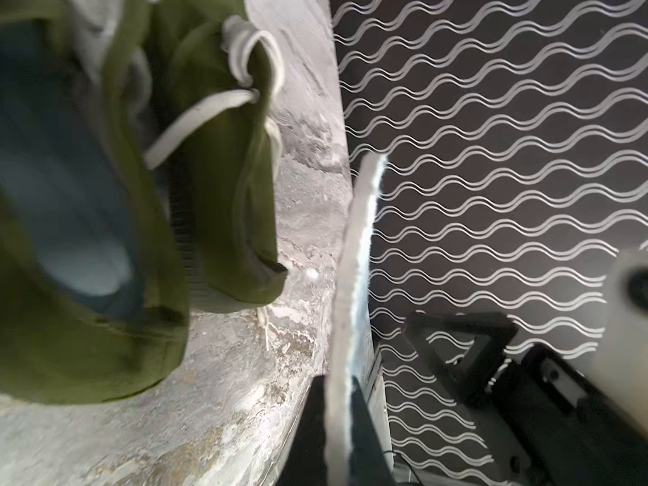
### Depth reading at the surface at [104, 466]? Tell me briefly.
Roughly 16.0 centimetres.

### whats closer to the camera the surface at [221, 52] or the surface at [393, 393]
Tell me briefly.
Looks like the surface at [221, 52].

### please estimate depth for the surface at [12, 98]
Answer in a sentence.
The surface at [12, 98] sits about 11.3 centimetres away.

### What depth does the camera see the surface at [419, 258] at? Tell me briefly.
Approximately 56.2 centimetres.

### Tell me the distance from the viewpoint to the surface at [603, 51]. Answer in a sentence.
Its depth is about 39.3 centimetres.

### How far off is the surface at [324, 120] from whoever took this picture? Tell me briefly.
About 43.1 centimetres.

